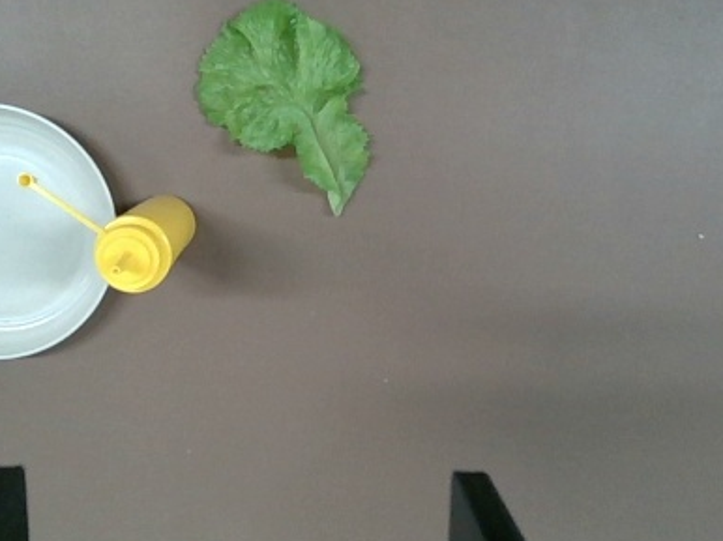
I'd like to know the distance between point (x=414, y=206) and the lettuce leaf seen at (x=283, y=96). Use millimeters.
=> 137 millimeters
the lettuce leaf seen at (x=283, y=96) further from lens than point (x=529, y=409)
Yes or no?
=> no
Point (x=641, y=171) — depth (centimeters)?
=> 60.2 centimeters
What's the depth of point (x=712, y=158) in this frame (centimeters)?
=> 60.6 centimeters
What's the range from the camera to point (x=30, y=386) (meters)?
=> 0.580 meters
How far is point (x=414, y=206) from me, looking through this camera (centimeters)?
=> 58.7 centimeters
